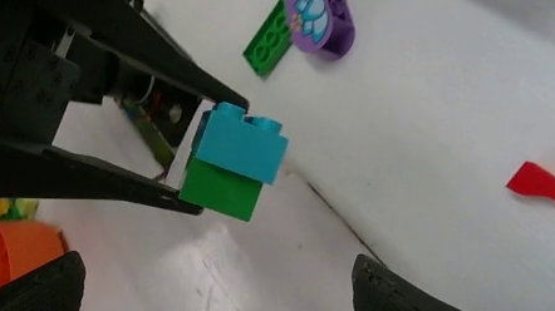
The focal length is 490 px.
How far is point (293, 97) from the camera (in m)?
0.43
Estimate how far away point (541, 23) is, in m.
0.29
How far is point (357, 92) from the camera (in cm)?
38.8
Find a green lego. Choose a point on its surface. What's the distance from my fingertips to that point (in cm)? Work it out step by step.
Where the fingertips would meet: at (216, 262), depth ≈ 14.9 cm
Green lego: at (210, 187), depth ≈ 20.6 cm
Ahead = object depth − fingertip depth = 20.6 − 14.9 = 5.7 cm
Right of the fingertips ≈ -0.5 cm
Down from the fingertips ≈ -2.5 cm
Distance = √(ahead² + right² + down²) = √(5.7² + (-0.5)² + (-2.5)²) = 6.2 cm
